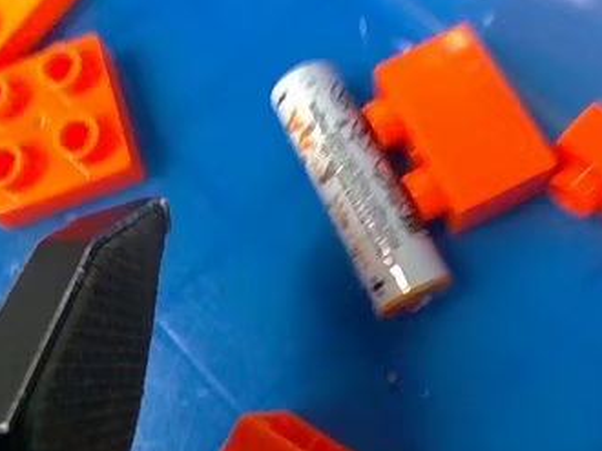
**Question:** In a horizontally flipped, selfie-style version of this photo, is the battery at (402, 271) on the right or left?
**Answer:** Left.

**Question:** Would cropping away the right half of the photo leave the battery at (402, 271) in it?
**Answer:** No.

